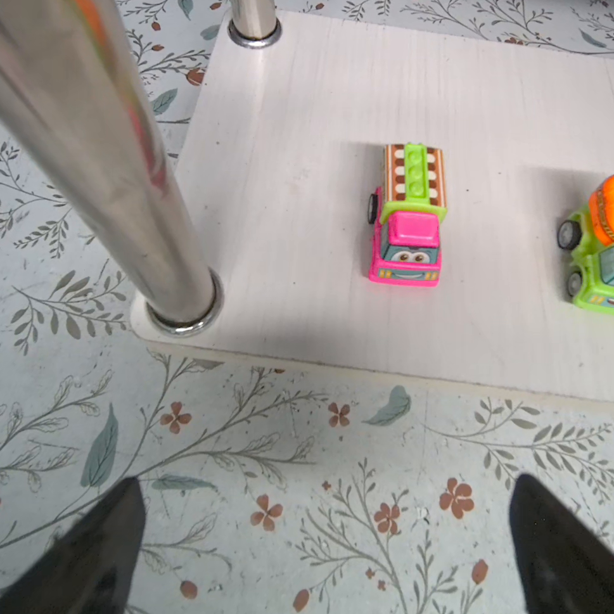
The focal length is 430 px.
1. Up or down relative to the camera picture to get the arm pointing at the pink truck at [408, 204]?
up
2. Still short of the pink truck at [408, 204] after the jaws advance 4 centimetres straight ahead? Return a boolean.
True
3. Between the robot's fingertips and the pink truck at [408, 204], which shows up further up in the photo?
The pink truck at [408, 204]
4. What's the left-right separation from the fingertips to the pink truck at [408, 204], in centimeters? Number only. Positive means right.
3.4
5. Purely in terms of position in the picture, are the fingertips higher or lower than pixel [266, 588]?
Higher
